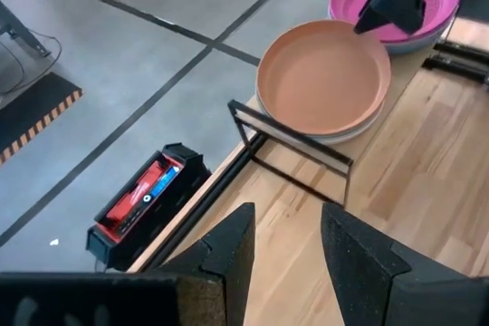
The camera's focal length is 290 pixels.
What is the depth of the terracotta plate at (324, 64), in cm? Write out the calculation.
Actual size ≈ 18.3 cm
Edge pixels: (267, 52), (380, 102)
Size in pixels = √((380 - 267)² + (102 - 52)²) = 124 px
Depth = focal length × actual size / size in pixels = 290 × 18.3 / 124 = 42.8 cm
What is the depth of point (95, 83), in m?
2.131
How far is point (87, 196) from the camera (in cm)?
163.0
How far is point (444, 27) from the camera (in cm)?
44.6
